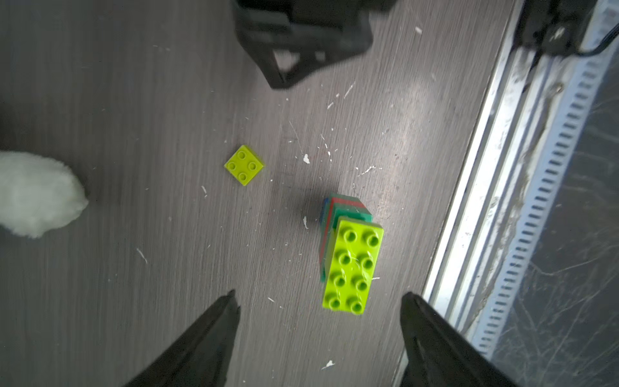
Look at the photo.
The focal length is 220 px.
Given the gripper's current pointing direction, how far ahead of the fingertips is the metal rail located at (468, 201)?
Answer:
About 17 centimetres
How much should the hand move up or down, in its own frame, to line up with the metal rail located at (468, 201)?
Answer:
5 centimetres down
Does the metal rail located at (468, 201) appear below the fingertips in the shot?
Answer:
No
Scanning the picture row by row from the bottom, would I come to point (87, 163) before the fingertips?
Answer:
No
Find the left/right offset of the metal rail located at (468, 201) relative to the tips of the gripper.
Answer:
20 centimetres to the right
